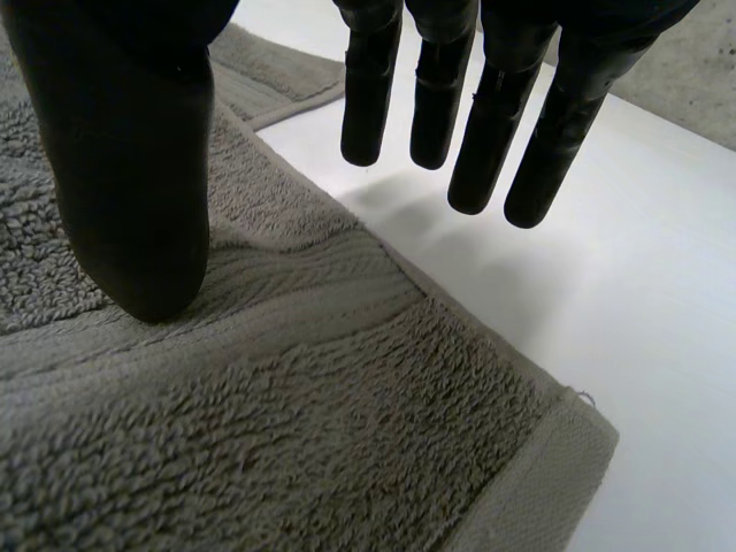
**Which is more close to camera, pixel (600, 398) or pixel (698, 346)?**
pixel (600, 398)

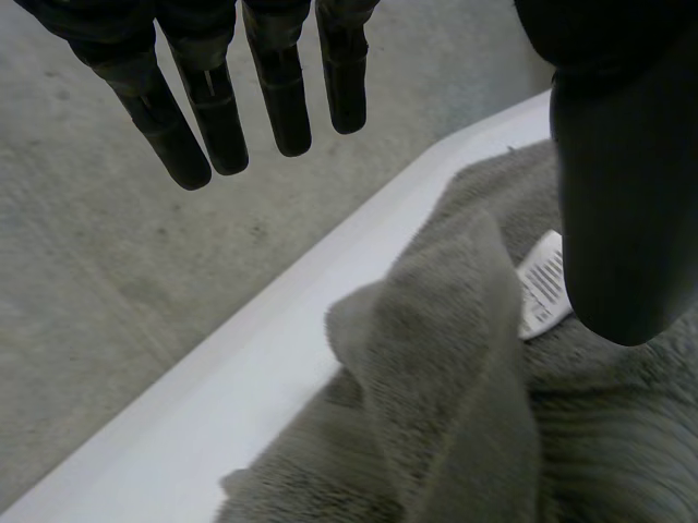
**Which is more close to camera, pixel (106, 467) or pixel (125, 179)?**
pixel (106, 467)

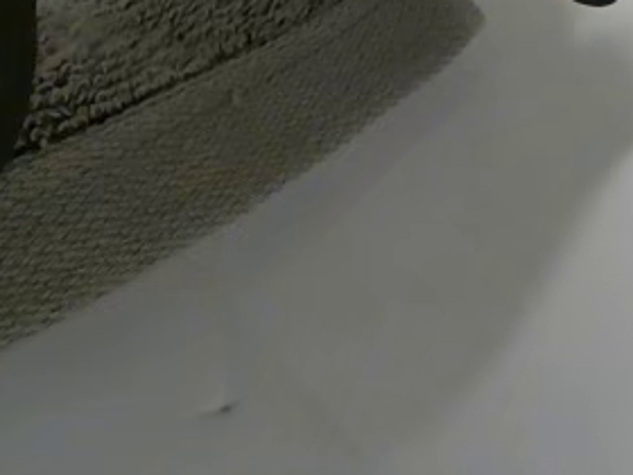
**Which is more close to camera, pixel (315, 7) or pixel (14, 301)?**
pixel (14, 301)

